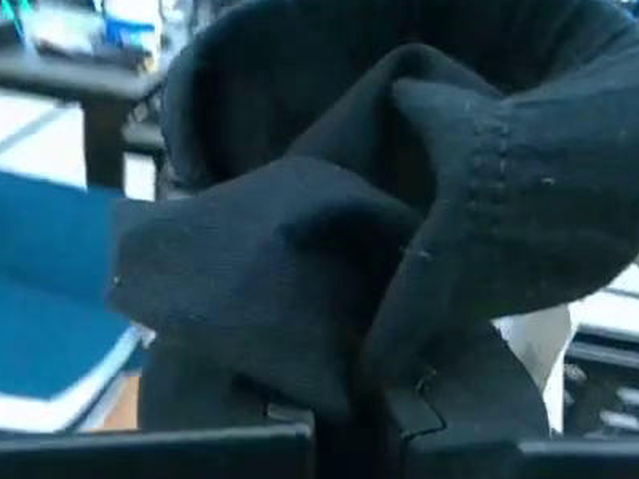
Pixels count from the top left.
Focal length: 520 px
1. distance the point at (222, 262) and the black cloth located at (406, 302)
approx. 2.8 centimetres
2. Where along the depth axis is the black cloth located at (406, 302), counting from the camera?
approx. 7.8 centimetres
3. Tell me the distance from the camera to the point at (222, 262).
approx. 7.7 centimetres
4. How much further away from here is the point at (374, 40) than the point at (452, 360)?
approx. 2.9 centimetres
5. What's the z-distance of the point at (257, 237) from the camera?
approx. 7.8 centimetres
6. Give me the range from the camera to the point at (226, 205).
approx. 8.2 centimetres
